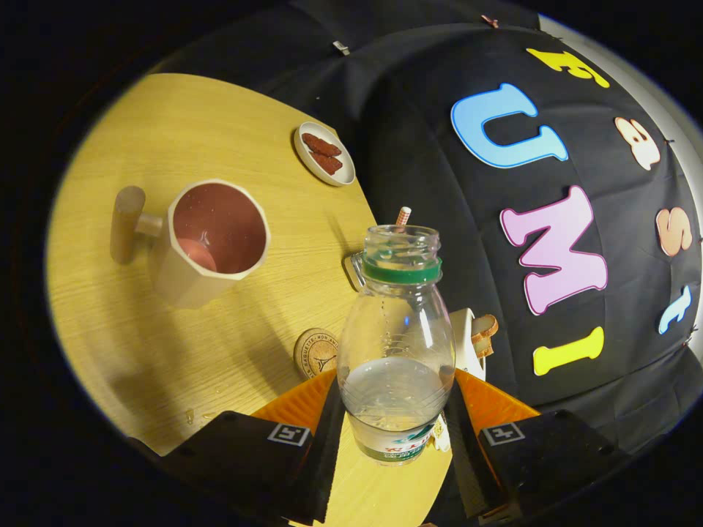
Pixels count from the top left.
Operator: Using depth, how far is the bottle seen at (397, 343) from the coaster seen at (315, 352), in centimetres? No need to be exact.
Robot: That's roughly 22 cm.
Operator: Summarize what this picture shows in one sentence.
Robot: A gripper with black and orange fingers holds a clear bottle partly filled with liquid over a wooden table with a mug and a small dish, beside a black cloth decorated with colourful letters.
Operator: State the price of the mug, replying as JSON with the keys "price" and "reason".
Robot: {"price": null, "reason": "The price of the mug can't be told from the photo."}
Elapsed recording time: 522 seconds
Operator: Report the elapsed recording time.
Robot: 522 seconds
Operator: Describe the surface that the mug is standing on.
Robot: The mug is standing on a light, yellowish wood-grain tabletop.
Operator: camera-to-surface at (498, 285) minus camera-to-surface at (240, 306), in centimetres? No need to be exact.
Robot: That's about 33 cm.
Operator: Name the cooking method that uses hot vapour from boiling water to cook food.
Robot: Steaming
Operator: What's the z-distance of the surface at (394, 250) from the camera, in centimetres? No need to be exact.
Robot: I'd say 9 cm.
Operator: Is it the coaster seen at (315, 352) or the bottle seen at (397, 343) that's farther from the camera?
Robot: The coaster is more distant.
